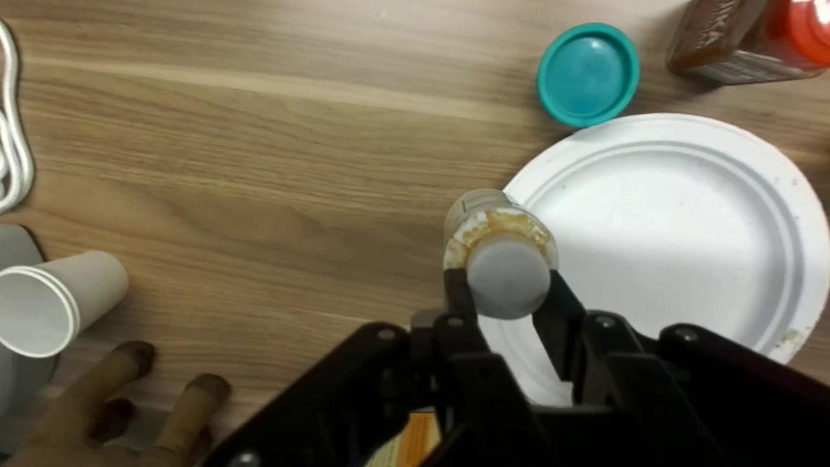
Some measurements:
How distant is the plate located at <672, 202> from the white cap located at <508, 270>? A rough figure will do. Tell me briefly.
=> I'd say 205 millimetres.
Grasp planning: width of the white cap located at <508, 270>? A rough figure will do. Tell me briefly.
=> About 27 millimetres, judging by the image.
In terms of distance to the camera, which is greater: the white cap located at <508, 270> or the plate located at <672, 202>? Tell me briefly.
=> The farther one is the plate.
